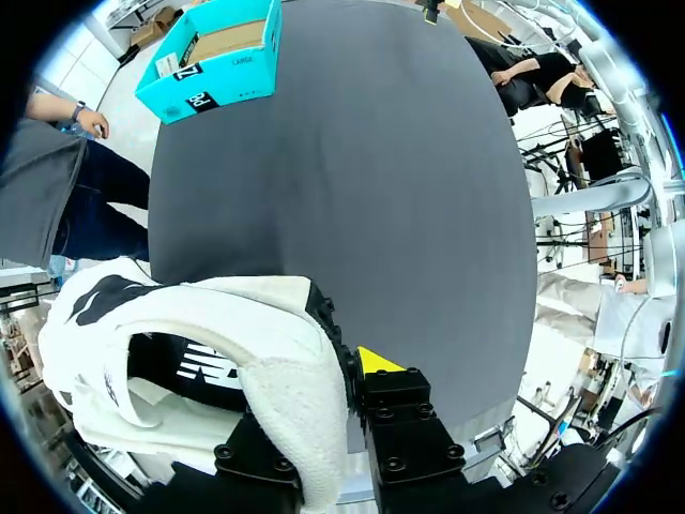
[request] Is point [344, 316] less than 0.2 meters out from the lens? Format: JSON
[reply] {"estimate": false}
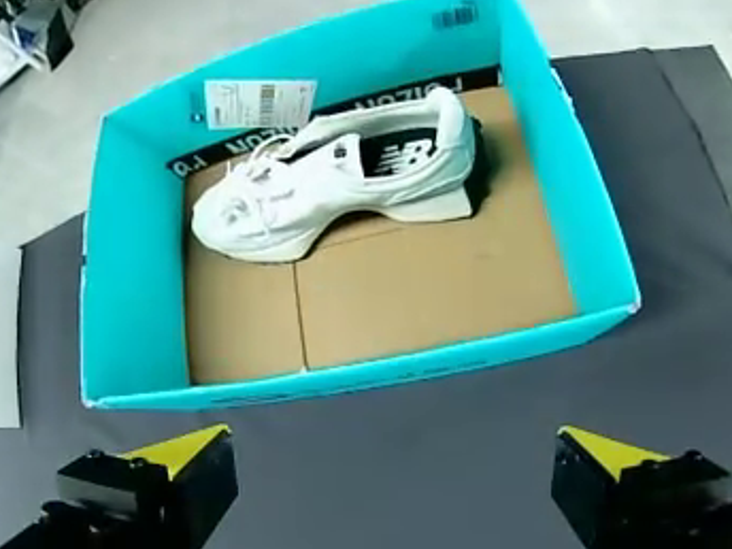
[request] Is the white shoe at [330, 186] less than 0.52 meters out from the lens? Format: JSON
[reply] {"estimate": true}
